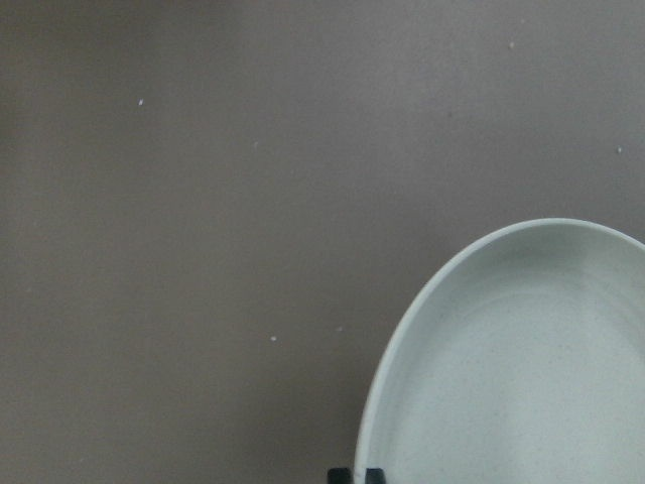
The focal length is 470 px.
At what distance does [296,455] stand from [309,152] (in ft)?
0.555

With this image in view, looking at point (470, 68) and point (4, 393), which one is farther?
point (470, 68)

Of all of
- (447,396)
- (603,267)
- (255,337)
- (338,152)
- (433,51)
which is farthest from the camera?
(433,51)

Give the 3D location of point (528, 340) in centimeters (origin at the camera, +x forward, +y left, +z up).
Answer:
(21.1, -9.3, -4.3)

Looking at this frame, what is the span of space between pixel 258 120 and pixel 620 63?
1.058ft

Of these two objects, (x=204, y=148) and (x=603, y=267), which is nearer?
(x=603, y=267)

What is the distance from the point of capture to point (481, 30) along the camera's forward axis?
34.4 cm

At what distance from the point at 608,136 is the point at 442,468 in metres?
0.311

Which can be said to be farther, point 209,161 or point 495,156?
point 495,156

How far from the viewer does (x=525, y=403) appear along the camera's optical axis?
8.09 inches

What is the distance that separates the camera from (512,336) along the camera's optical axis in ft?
0.687

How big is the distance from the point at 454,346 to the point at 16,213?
21.1 cm

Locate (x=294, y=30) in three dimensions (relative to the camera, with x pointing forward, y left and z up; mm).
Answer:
(290, 17, 132)

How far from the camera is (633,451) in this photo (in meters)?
0.214

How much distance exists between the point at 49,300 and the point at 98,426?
0.063m

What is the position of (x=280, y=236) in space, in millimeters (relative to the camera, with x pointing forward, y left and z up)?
(265, 24, 5)

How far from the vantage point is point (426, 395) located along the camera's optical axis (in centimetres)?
19.4

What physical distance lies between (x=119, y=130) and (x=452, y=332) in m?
0.193

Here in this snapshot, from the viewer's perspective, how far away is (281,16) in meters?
0.288

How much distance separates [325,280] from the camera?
0.269m

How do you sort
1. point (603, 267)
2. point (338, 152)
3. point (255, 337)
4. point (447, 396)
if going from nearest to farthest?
point (447, 396) → point (603, 267) → point (255, 337) → point (338, 152)

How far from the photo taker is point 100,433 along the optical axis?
0.718ft

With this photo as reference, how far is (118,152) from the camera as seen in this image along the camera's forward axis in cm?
24.2
